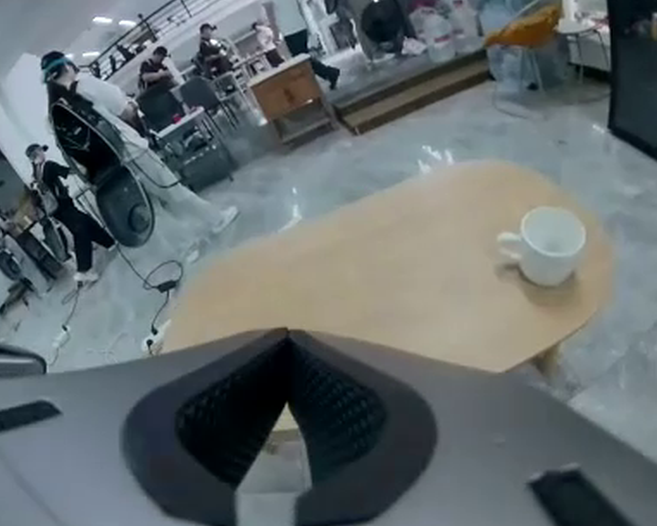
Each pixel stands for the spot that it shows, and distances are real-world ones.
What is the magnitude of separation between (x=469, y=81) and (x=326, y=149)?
5.495ft

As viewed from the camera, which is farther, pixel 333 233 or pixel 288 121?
pixel 288 121

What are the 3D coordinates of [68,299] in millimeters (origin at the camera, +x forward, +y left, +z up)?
(2193, 2998, -650)

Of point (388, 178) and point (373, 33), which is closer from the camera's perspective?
point (388, 178)

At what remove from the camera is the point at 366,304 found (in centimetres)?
56.6

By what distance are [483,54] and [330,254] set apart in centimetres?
329.9

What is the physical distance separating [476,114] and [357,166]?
1095 millimetres

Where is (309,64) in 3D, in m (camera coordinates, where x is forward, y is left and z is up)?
(1.977, 0.114, 1.865)

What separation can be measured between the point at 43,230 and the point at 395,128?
4556 millimetres

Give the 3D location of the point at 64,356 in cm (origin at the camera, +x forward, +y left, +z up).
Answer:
(153.6, 213.7, -97.1)

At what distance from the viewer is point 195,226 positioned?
1912 millimetres

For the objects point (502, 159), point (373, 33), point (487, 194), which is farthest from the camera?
point (373, 33)

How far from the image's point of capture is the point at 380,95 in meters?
2.37

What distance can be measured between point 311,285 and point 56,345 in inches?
108.21

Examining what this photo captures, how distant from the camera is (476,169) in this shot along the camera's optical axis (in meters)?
0.68

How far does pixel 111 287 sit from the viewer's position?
2.04 metres

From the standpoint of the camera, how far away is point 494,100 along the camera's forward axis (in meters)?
1.82

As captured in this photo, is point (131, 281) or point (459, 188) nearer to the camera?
point (459, 188)

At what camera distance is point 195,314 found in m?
0.71

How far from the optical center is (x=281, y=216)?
1820 mm

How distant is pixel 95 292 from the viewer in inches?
81.74

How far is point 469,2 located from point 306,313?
3.70m

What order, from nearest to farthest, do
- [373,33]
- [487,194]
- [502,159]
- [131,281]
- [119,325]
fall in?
[487,194], [502,159], [119,325], [131,281], [373,33]
